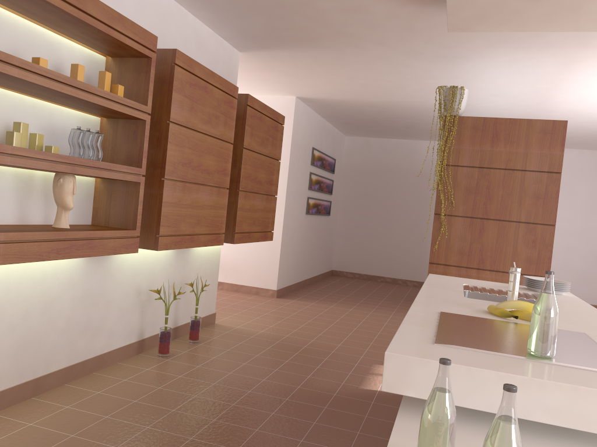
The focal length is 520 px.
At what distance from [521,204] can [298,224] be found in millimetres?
3480

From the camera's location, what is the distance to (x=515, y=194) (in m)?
4.01

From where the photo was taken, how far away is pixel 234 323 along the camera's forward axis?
191 inches

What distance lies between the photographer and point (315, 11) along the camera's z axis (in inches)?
140

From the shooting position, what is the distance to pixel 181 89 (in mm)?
3129

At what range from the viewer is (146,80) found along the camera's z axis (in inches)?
111

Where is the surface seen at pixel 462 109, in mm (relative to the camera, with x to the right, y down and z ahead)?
(1304, -913, 4121)

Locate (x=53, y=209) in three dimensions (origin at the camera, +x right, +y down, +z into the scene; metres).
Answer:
(-1.25, -0.07, 2.65)

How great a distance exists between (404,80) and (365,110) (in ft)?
5.43

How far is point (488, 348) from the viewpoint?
1.43 m

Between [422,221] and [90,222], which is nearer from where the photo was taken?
[90,222]

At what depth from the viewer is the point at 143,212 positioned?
3.10 metres

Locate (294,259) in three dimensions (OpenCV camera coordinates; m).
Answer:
(-0.05, 0.49, 7.00)

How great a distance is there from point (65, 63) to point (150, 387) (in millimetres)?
1851

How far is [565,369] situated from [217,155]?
2.82m

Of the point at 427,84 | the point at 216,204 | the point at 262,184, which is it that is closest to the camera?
the point at 216,204

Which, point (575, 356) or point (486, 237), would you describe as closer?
point (575, 356)

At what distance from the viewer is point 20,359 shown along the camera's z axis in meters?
2.63

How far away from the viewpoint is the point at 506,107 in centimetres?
580

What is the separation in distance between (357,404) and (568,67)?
319 cm

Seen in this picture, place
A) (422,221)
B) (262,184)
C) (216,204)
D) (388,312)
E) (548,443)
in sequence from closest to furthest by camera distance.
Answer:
1. (548,443)
2. (216,204)
3. (262,184)
4. (388,312)
5. (422,221)

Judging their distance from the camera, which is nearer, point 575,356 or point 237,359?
point 575,356

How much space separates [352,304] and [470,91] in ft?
9.48
